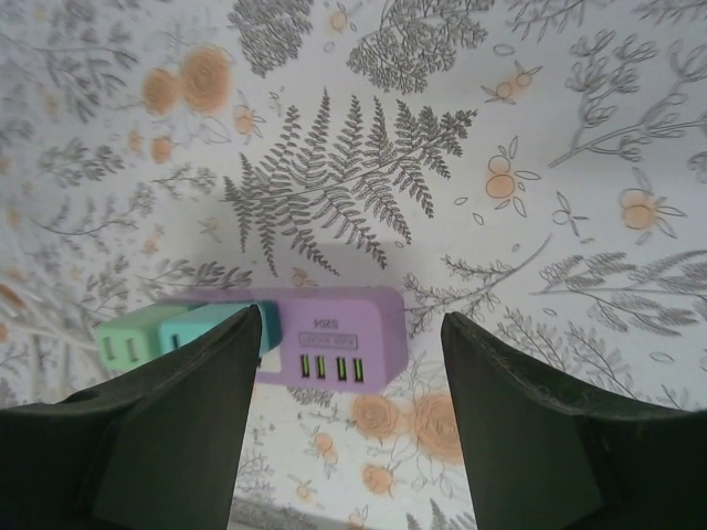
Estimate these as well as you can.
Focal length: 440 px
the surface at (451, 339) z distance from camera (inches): 5.2
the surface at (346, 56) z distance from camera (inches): 9.0
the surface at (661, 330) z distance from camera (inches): 7.2
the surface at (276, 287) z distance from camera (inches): 10.6
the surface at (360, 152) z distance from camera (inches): 9.2
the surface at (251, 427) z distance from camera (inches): 11.6
